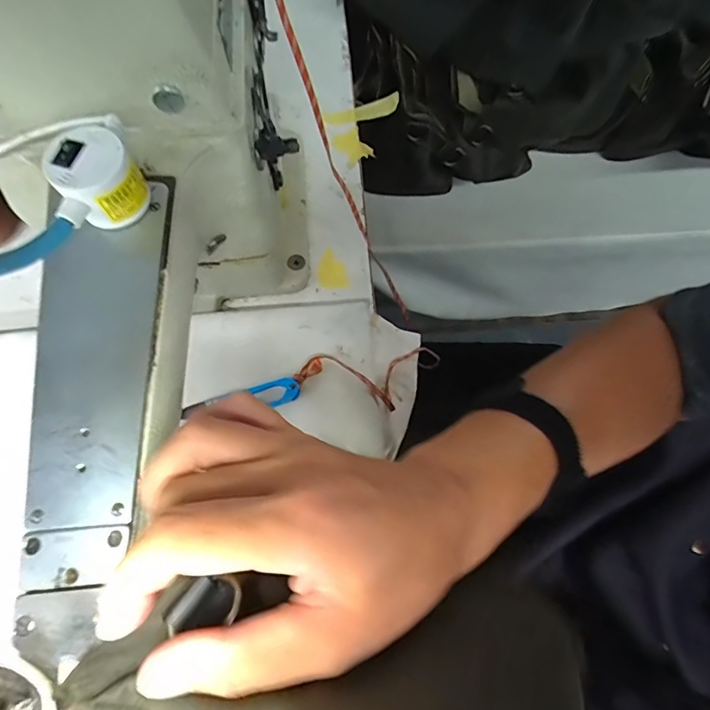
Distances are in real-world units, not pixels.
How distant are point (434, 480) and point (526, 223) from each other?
1.761 ft

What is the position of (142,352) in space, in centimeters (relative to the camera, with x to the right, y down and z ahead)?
(-9.9, -0.1, 20.7)

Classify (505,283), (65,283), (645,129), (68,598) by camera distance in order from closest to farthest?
1. (68,598)
2. (65,283)
3. (645,129)
4. (505,283)

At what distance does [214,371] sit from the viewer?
34.1 cm

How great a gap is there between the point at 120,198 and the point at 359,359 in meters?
0.192

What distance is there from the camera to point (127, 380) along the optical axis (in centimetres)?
20.3

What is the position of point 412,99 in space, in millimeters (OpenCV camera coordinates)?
(64, -285, 498)

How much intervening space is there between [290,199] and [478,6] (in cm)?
27.1

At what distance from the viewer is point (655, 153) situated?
642mm

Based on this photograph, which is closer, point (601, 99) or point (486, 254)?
point (601, 99)

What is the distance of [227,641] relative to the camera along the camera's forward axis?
154 millimetres

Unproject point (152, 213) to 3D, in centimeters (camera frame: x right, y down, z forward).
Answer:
(-10.3, -7.2, 22.8)

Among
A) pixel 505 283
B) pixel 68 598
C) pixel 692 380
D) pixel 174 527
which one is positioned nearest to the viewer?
pixel 174 527

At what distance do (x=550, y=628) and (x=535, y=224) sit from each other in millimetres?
576

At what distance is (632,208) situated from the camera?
0.667 metres

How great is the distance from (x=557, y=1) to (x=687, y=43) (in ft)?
0.609

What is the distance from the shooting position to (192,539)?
0.467 ft

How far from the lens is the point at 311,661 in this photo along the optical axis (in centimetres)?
15.6

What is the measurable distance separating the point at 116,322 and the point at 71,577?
0.108 m

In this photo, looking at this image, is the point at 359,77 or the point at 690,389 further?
the point at 359,77

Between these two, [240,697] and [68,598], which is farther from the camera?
[68,598]

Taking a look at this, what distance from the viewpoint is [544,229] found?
0.643 m

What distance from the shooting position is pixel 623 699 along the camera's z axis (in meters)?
0.378
